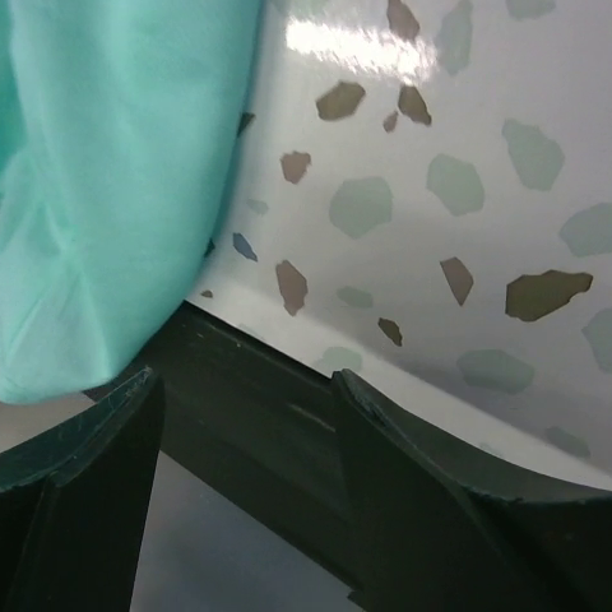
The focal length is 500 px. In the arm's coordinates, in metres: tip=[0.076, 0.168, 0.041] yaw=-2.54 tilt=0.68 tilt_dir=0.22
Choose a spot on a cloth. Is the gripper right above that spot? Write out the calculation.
Cloth: at (60, 128)
Going straight down, the gripper lands at: (305, 319)
Gap right in the picture ≈ -0.075 m
Gap up in the picture ≈ 0.057 m
Picture right, in the arm's axes = (cos(yaw), sin(yaw)) = (cos(-2.54), sin(-2.54)) = (-0.824, -0.566)
Picture up, in the arm's axes = (-sin(yaw), cos(yaw)) = (0.566, -0.824)
Move = gap right * picture right + gap up * picture up = -0.075 * (-0.824, -0.566) + 0.057 * (0.566, -0.824) = (0.094, -0.005) m
Goal = tip + move = (0.076, 0.168) + (0.094, -0.005) = (0.170, 0.163) m
Length of the move = sqrt(0.094^2 + (-0.005)^2) = 0.094 m
Lined up (within 0.02 m)? 0.094 >= 0.02, so no
